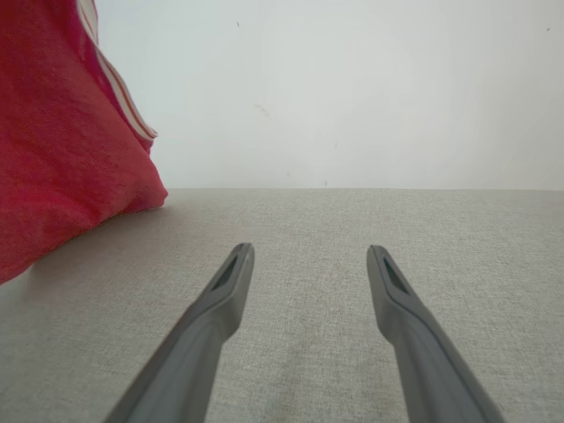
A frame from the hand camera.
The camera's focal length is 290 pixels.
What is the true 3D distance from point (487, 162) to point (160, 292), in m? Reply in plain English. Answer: Straight-line distance, point (487, 162) to point (160, 292): 0.64 meters.
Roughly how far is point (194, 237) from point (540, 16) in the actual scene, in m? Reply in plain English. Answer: distance from point (194, 237) to point (540, 16) is roughly 0.64 meters
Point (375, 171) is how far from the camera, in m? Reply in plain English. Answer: The camera sees point (375, 171) at a depth of 0.64 meters.
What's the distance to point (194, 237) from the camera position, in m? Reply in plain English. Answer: By my estimate, point (194, 237) is 0.32 meters from the camera.
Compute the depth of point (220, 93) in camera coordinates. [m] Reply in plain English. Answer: Looking through the camera, point (220, 93) is about 0.64 meters away.
